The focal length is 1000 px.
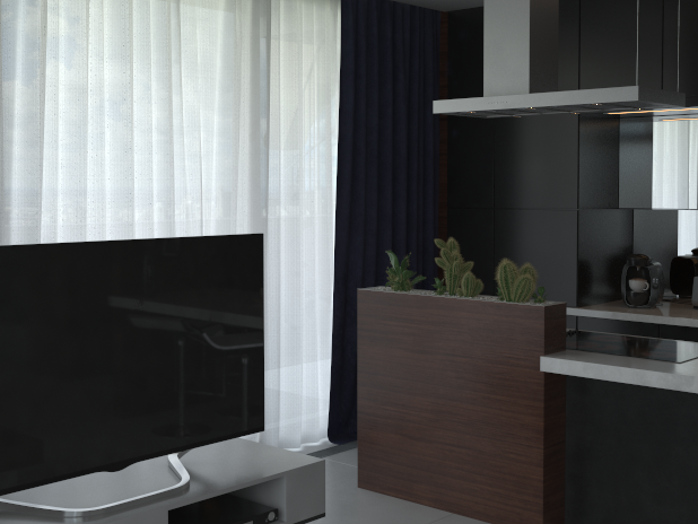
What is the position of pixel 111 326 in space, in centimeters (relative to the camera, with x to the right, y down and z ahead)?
(-73, 20, 306)

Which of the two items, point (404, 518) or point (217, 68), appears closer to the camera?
point (404, 518)

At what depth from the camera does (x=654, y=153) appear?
19.1ft

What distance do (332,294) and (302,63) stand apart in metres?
1.30

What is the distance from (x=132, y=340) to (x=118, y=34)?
1972 millimetres

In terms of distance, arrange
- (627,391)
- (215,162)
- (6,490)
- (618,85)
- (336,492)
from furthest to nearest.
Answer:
(618,85)
(215,162)
(336,492)
(627,391)
(6,490)

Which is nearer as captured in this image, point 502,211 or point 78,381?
point 78,381

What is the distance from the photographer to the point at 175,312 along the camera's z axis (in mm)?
3241

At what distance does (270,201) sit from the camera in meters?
5.35

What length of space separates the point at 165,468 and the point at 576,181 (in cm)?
318

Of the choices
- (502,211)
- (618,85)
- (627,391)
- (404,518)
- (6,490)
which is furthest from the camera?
(502,211)

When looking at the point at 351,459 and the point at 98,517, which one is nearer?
the point at 98,517

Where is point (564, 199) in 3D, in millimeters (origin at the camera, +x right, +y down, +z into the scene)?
(1238, -361, 5719)

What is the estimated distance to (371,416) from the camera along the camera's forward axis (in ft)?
15.7

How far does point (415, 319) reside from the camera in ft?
14.9

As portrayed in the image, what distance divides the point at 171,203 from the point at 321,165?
1.10m

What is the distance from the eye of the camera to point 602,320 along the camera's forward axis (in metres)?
5.60

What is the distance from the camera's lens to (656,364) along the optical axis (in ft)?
12.8

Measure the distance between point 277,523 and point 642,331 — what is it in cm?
283

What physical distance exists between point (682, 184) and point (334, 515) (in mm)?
2836

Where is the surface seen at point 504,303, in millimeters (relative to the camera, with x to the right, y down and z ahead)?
(657, 174, 4223)

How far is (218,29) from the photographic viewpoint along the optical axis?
198 inches

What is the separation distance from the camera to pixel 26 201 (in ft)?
14.0
